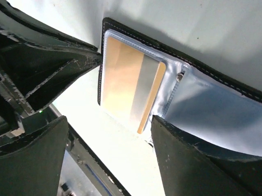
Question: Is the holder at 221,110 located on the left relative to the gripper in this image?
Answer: No.

